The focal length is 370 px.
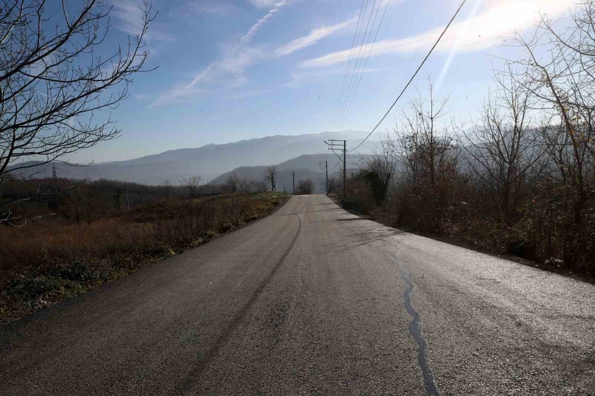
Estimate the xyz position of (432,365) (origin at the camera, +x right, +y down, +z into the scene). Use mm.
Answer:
(1119, 1389, 3078)

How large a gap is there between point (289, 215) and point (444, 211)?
44.5 feet

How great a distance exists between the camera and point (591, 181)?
312 inches

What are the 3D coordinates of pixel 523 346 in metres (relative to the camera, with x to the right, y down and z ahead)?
(2.07, 1.36, 3.39)

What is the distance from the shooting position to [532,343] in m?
3.45

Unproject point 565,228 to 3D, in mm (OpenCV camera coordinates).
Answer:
(5852, 666, 8125)

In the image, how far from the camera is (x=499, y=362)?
3094 mm

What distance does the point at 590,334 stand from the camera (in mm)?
3635

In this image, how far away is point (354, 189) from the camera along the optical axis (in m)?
46.4

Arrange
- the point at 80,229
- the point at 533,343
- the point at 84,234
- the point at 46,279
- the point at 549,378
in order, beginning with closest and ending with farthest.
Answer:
the point at 549,378 < the point at 533,343 < the point at 46,279 < the point at 84,234 < the point at 80,229

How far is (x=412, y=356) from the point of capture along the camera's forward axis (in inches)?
128

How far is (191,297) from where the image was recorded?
552 centimetres

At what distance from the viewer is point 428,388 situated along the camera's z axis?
2717mm

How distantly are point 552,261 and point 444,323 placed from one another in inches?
218

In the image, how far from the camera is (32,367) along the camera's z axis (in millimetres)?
3357

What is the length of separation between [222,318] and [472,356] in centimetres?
274

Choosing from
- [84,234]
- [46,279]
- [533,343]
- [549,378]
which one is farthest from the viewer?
[84,234]

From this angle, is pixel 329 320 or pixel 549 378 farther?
pixel 329 320

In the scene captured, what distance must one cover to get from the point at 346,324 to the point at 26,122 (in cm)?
435

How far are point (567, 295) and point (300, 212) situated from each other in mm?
25446

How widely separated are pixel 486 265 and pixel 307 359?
5396 millimetres

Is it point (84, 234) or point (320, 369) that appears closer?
point (320, 369)
